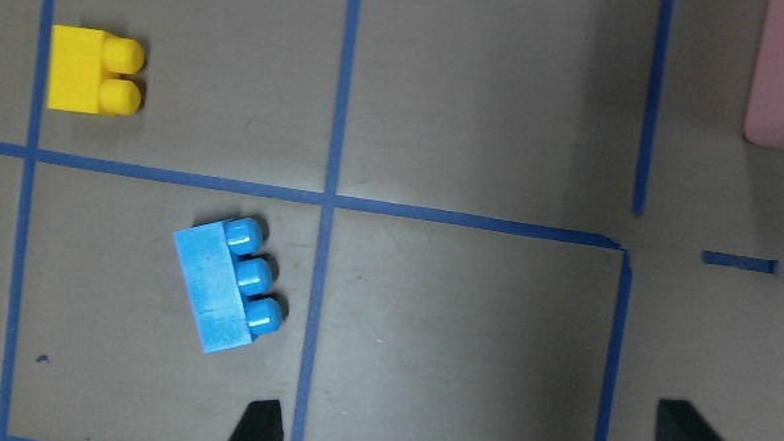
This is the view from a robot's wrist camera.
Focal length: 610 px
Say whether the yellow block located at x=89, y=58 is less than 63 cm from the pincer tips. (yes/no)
yes

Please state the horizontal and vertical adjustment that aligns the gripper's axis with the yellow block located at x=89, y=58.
26.5 cm left / 12.1 cm up

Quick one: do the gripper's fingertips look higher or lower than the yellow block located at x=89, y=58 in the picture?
lower

